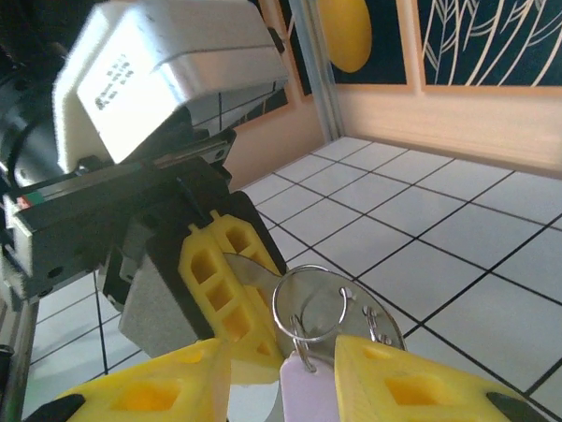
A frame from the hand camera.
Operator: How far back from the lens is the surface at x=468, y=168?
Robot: about 57.7 centimeters
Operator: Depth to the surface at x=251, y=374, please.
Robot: about 12.9 centimeters
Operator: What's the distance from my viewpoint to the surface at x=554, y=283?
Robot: about 35.2 centimeters
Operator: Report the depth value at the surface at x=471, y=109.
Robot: about 57.8 centimeters
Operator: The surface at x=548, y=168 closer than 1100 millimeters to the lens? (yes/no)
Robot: yes
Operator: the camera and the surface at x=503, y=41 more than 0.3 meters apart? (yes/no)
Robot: yes
